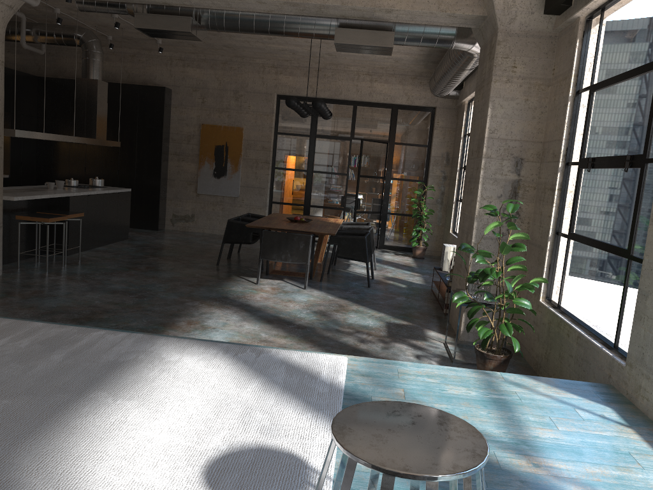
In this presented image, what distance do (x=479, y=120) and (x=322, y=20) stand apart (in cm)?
217

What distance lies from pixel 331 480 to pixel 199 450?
57 cm

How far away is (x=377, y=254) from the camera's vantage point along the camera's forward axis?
1152cm

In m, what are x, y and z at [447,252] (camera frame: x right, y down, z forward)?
(1.72, 0.11, 8.06)

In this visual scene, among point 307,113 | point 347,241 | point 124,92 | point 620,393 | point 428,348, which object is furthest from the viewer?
point 124,92

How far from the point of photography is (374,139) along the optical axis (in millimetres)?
12161

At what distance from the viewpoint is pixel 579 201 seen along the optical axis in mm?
4669

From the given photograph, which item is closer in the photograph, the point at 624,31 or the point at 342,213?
the point at 624,31

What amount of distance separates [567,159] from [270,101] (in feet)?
26.4

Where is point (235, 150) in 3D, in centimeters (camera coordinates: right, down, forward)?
(-195, -204, 1216)

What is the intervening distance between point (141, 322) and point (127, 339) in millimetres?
2000

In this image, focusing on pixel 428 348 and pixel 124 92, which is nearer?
pixel 428 348

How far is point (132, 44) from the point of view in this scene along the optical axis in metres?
11.5

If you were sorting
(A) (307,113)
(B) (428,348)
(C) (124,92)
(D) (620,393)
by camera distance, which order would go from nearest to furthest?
(D) (620,393), (B) (428,348), (A) (307,113), (C) (124,92)

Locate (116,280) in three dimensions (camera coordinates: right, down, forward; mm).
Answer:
(-2689, 453, 7237)

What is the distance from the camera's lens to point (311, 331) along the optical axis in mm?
5771

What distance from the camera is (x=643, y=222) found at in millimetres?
3574

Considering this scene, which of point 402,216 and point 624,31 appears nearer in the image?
point 624,31

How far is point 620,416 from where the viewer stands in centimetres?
312

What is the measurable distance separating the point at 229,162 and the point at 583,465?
10.6 m

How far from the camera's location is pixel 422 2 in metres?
5.73

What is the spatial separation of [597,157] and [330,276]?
4988mm

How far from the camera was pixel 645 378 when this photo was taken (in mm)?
3225
